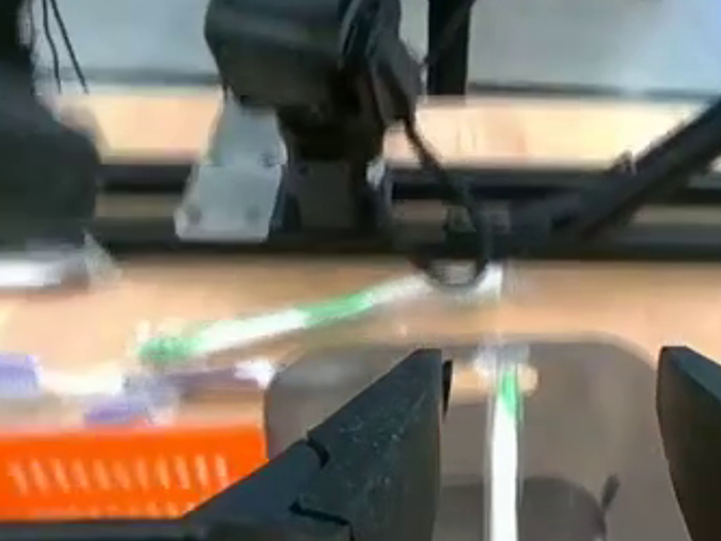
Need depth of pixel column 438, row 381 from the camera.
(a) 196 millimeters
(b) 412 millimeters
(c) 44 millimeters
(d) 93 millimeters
d
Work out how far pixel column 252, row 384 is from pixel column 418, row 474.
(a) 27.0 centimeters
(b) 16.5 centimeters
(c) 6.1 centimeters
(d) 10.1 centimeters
a
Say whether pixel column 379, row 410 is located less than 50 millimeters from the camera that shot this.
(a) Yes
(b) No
b
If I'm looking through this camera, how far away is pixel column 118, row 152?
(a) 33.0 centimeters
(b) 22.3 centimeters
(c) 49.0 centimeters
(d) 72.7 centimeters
c
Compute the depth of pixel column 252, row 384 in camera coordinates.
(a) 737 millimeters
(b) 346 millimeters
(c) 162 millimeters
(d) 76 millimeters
b
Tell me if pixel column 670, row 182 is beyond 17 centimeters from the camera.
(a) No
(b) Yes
b
